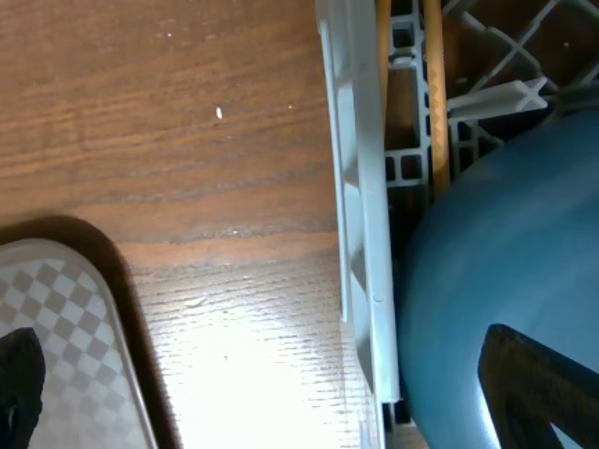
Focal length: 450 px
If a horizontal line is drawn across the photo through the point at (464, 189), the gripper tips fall below it.
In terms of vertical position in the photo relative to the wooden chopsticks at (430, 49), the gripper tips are further down.
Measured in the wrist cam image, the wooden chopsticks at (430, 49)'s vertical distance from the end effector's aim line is 1.9 inches up.
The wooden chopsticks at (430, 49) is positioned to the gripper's right.
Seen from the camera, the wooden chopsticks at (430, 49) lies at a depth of 8.5 inches.
